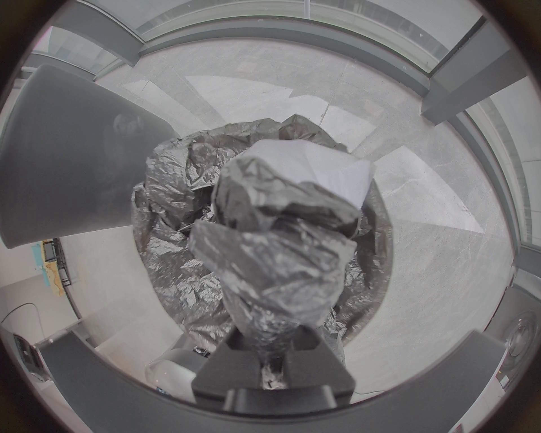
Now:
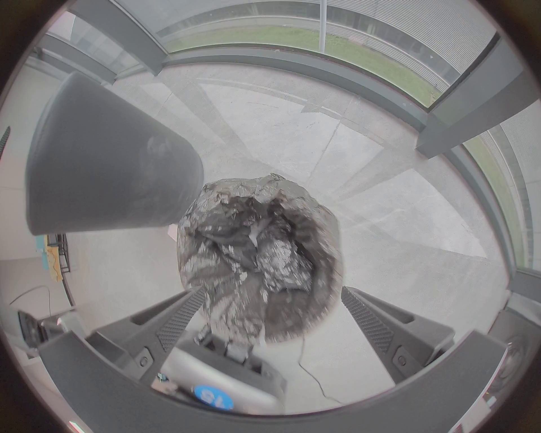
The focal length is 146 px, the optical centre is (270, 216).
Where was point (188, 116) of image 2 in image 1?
[167, 99]
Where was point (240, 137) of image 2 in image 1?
[224, 111]
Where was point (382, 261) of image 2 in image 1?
[399, 239]
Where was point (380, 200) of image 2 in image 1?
[392, 169]
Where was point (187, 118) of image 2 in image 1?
[166, 101]
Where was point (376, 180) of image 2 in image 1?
[385, 147]
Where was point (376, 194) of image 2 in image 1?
[387, 162]
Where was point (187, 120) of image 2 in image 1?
[166, 103]
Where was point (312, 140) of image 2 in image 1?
[308, 106]
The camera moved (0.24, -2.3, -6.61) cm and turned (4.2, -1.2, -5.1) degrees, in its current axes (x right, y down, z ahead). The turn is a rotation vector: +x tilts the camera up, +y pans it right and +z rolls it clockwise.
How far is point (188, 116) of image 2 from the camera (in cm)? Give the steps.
Same point in image 1: (167, 99)
Lens distortion: too large to triangulate
Depth ≈ 47.5 cm
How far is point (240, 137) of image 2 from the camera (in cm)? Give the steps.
Same point in image 1: (224, 111)
Lens distortion: too large to triangulate
Depth ≈ 43.2 cm
